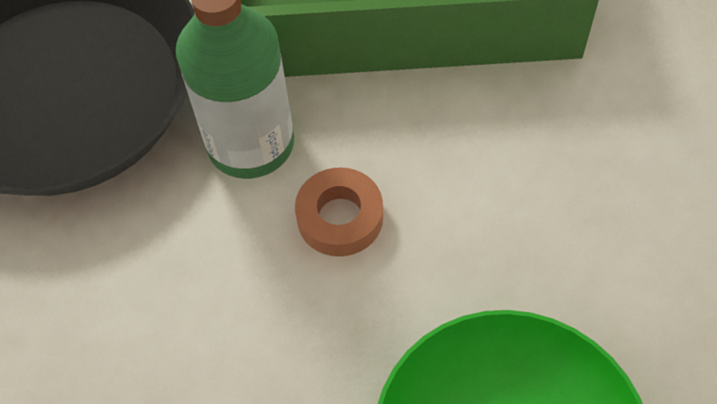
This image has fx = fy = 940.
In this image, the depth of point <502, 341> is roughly 619 mm.
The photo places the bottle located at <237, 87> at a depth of 613 mm.
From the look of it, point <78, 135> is 732 mm from the camera.
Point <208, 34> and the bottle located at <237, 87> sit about 40 mm from each other.
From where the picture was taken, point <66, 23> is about 788 mm away.
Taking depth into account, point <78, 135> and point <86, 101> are 32 mm apart.
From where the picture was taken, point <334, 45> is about 726 mm away.
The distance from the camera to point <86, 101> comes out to 748 mm.
